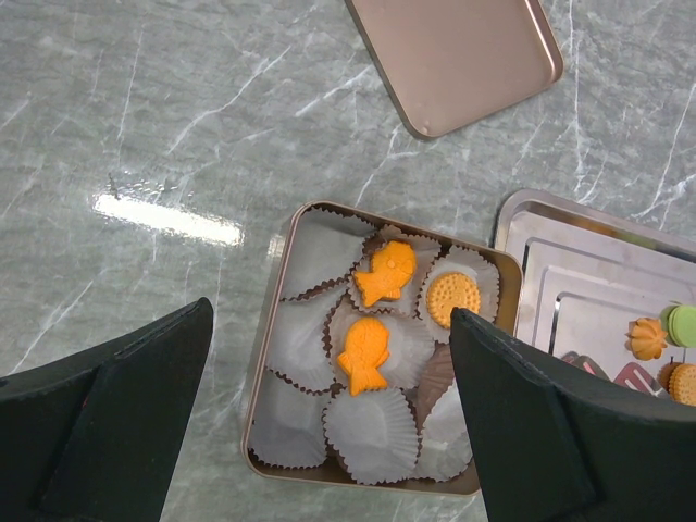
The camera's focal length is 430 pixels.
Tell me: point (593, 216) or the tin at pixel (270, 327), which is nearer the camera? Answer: the tin at pixel (270, 327)
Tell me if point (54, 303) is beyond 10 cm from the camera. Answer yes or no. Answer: yes
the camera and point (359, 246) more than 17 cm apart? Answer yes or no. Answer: yes
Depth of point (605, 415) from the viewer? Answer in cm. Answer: approximately 6.0 cm
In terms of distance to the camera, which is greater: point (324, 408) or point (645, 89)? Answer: point (645, 89)
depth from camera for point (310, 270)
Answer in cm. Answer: approximately 33.1 cm
